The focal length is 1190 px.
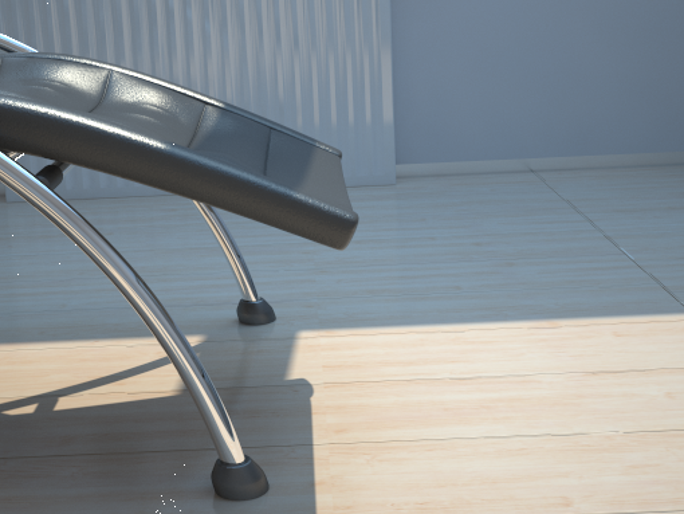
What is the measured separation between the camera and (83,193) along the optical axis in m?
3.61

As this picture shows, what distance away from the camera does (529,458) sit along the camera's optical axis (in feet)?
5.53

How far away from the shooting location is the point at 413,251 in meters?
2.84

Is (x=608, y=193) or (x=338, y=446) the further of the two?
(x=608, y=193)

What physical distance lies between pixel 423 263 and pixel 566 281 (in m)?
0.34

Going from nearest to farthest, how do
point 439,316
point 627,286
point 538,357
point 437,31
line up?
point 538,357 → point 439,316 → point 627,286 → point 437,31

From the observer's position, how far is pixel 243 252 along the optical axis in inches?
114

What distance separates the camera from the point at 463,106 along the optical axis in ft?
12.2

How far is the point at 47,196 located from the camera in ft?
4.90

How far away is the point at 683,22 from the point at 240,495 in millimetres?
2629

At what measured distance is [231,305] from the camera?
2456mm

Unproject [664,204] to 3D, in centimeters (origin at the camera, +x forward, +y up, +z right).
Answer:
(323, 14, 86)

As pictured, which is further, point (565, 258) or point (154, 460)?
point (565, 258)

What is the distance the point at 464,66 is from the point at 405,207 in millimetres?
617

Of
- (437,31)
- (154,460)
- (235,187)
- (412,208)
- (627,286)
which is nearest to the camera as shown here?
(235,187)

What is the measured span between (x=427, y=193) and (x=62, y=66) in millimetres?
1646

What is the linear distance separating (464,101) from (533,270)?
1.20 meters

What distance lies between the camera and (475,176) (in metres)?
3.73

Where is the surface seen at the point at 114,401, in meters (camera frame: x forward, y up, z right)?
(1.94, -0.24, -0.37)

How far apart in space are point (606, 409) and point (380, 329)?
543mm

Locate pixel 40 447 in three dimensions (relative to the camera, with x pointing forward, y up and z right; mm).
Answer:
(1772, -283, -449)

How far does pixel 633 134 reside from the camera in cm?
377
